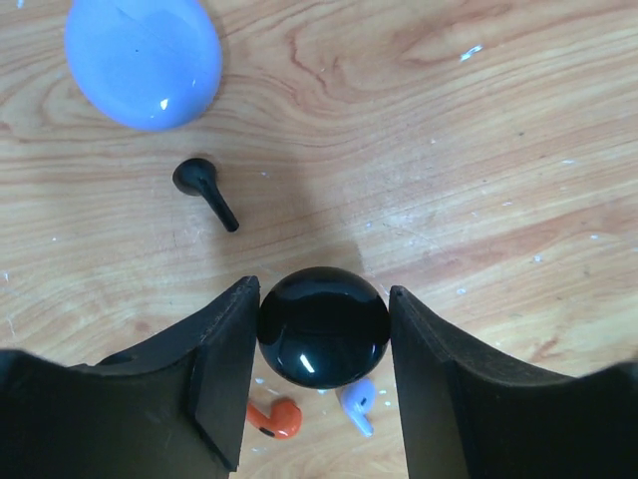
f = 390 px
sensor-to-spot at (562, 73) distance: 16.2 centimetres
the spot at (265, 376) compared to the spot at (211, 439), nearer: The spot at (211, 439)
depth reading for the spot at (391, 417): 19.8 centimetres
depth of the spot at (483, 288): 18.4 centimetres
